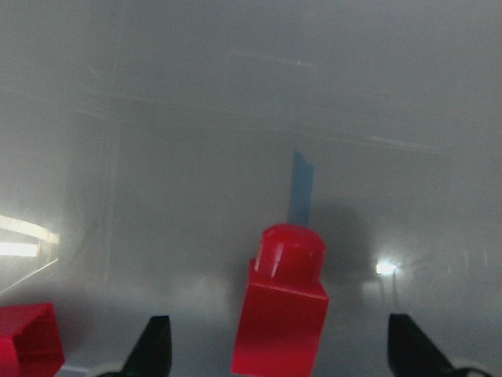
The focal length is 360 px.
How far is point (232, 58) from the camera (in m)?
0.161
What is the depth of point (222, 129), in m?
0.164
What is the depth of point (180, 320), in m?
0.175
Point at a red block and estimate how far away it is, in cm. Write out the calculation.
Pixel: (285, 306)
Endpoints: (246, 296), (325, 310)
Apparent size = √((325 - 246)² + (310 - 296)²) = 80 px
Real size ≈ 3.1 cm
Depth = focal length × real size / apparent size = 360 × 3.1 / 80 = 13.9 cm
